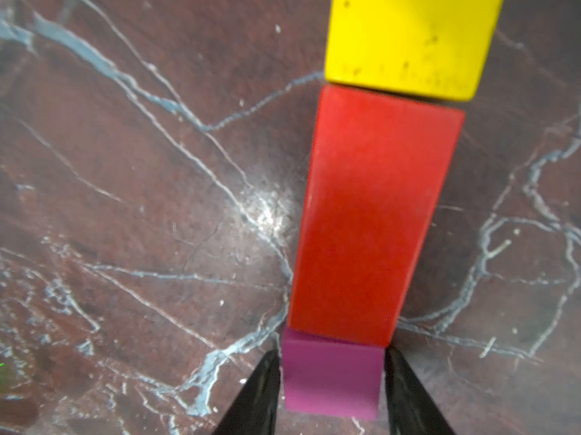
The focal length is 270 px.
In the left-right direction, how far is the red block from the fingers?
Right: 9 mm.

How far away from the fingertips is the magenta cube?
15 mm.

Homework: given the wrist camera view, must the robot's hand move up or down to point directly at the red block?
Up.

